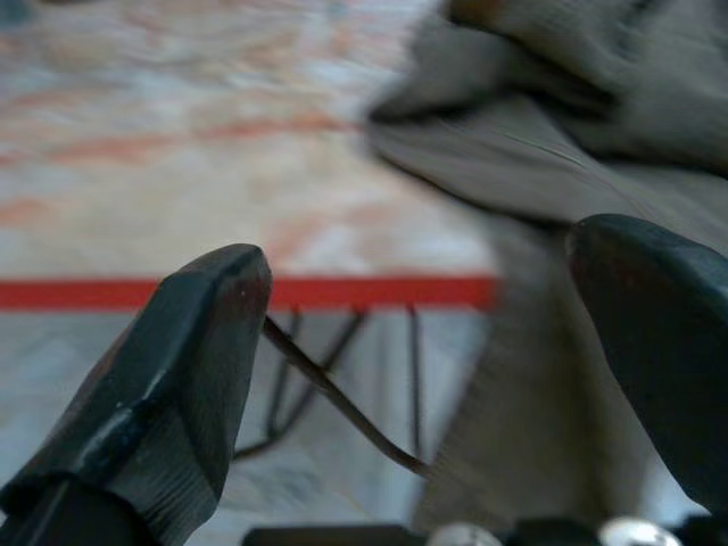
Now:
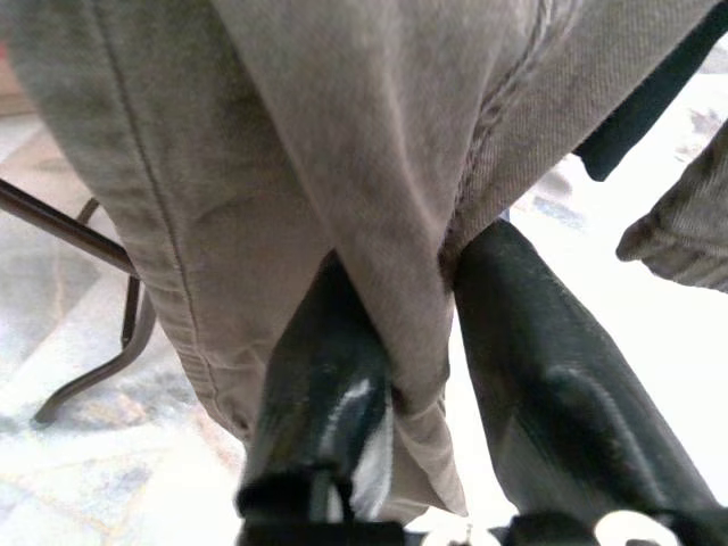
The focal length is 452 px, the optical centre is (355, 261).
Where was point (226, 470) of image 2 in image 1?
out of view
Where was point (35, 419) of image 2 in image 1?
hidden
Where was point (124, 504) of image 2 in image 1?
out of view
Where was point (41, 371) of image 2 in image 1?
hidden
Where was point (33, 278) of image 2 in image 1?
hidden
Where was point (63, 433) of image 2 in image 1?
hidden
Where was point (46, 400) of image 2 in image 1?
hidden
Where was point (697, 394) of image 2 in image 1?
out of view
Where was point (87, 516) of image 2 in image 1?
out of view
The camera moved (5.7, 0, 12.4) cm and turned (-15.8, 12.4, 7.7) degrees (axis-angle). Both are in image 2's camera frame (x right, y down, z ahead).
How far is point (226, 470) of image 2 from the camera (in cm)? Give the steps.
Match in image 1: out of view, so can't triangulate
Depth by eye ≈ 66.6 cm
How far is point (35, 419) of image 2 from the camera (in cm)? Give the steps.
Match in image 1: hidden, so can't triangulate
Depth by eye ≈ 71.7 cm
